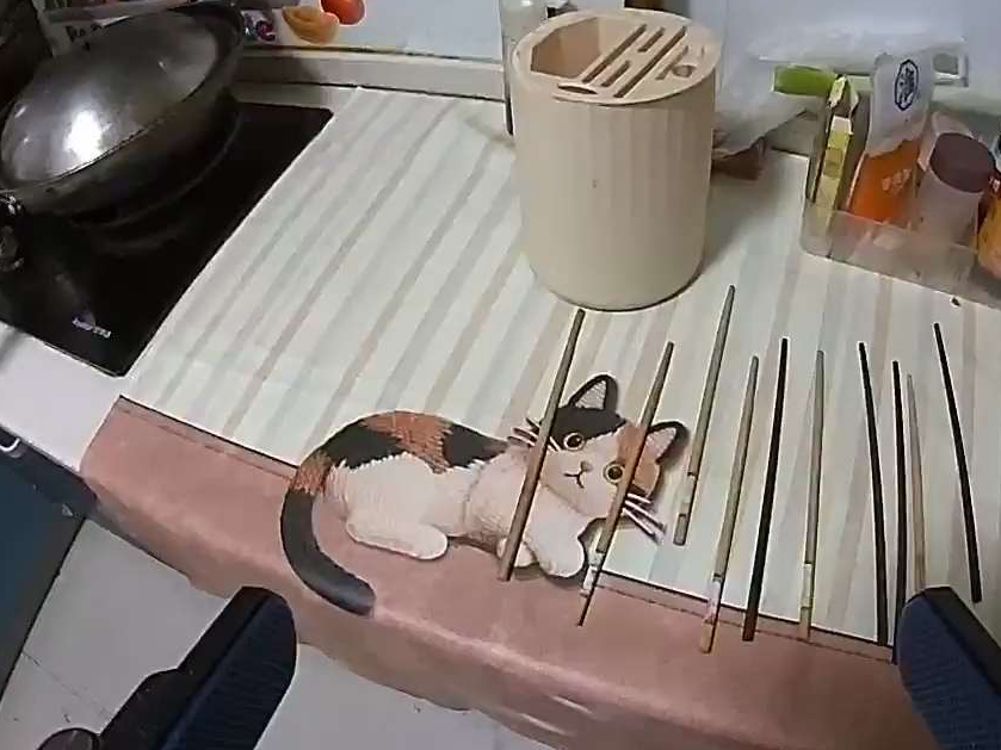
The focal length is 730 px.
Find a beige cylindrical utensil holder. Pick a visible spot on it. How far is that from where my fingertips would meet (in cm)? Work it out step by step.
Where the fingertips would meet: at (594, 567), depth ~ 13.1 cm
Beige cylindrical utensil holder: at (612, 163), depth ~ 45.8 cm
Ahead = object depth - fingertip depth = 45.8 - 13.1 = 32.7 cm
Right of the fingertips ~ 1.1 cm
Down from the fingertips ~ -17.2 cm
Total distance = sqrt(ahead**2 + right**2 + down**2) = sqrt(32.7**2 + 1.1**2 + (-17.2)**2) = 37.0 cm
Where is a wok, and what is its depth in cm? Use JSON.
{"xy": [109, 122], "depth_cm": 55.9}
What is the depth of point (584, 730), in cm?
49.4
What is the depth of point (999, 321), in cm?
56.6
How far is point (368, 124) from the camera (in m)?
0.734
